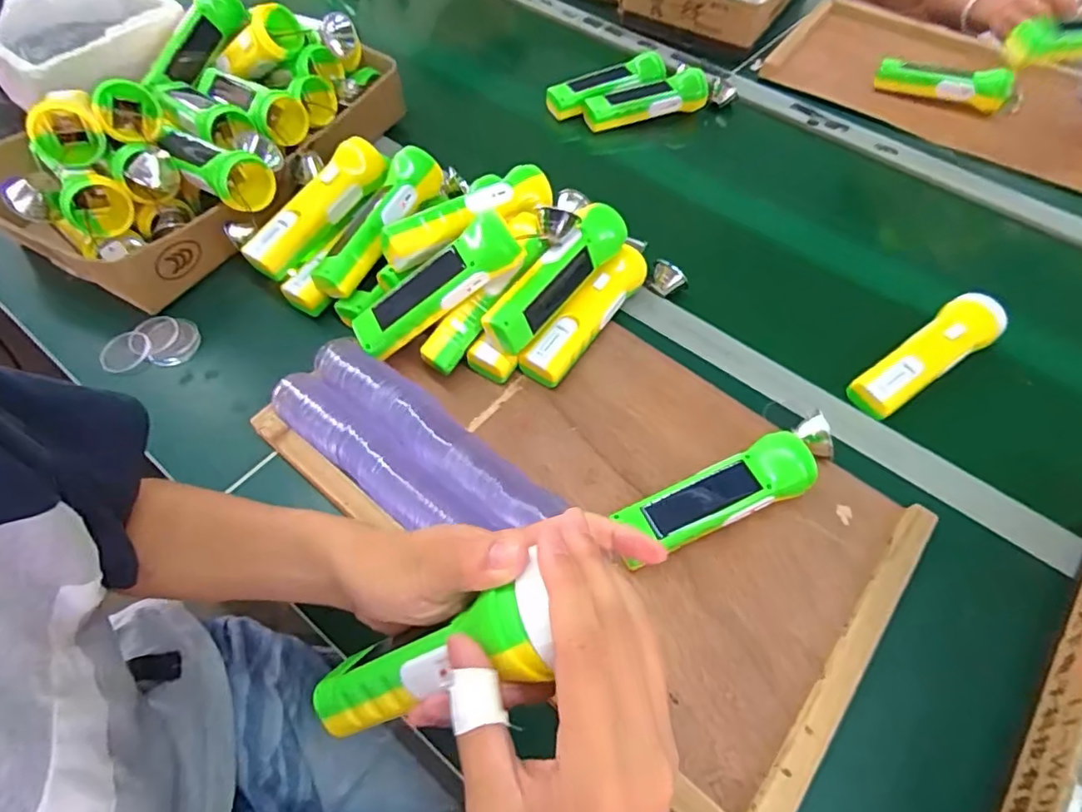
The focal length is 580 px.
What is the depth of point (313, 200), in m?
0.546
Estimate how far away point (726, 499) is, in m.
0.431
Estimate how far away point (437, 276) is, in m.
0.485
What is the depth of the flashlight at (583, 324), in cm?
55.1
